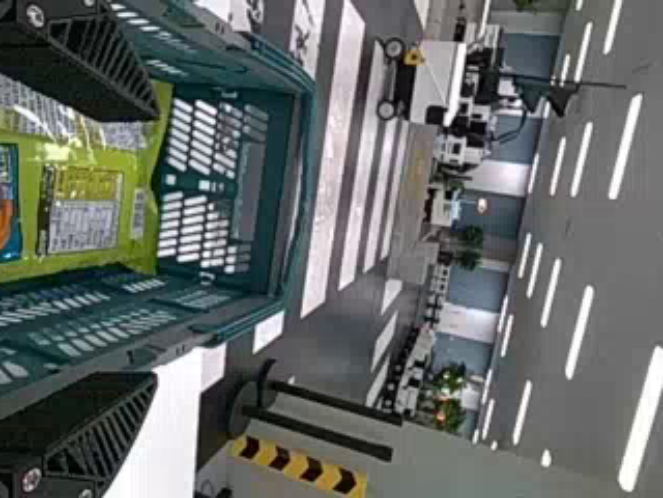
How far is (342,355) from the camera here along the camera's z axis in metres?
4.894

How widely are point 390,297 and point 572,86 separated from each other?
4.033 metres

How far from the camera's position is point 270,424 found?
104.84 inches

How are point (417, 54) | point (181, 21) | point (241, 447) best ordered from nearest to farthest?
point (181, 21) → point (241, 447) → point (417, 54)

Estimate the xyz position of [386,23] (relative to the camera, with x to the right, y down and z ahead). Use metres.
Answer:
(0.490, -2.015, 4.000)

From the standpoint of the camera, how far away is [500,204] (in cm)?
1361.2

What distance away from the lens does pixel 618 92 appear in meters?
6.239

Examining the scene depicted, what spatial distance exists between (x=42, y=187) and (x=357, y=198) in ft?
13.120

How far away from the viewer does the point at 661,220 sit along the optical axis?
159.60 inches

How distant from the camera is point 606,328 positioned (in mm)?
4907

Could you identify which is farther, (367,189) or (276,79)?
(367,189)

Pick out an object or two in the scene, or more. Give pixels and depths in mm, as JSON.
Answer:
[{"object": "basket", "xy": [239, 301], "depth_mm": 380}, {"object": "green bag", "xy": [92, 164], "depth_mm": 302}]

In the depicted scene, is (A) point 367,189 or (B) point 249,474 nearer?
(B) point 249,474

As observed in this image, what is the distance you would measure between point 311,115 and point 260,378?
8.529 feet

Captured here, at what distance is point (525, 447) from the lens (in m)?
7.367

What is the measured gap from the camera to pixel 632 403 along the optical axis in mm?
3899

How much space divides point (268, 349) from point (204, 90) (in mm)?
2551

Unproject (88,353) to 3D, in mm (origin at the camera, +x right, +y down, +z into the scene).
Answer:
(-132, 57, 241)
